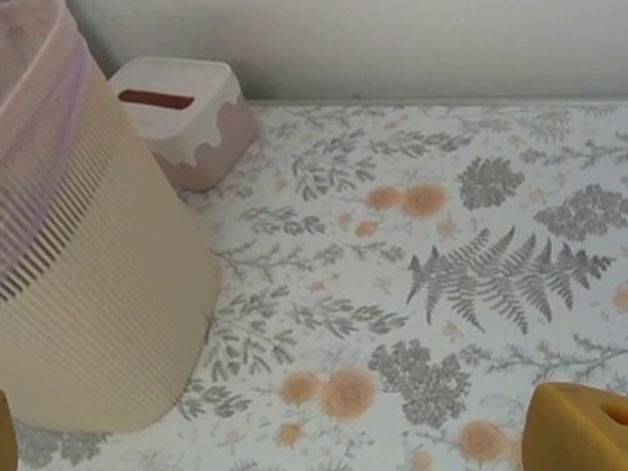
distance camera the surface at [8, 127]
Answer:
~41.2 cm.
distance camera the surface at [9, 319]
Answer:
~46.5 cm.
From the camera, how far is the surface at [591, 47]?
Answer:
~65.8 cm.
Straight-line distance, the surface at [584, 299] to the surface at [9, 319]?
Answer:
~40.7 cm.
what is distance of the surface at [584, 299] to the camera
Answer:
~53.2 cm.
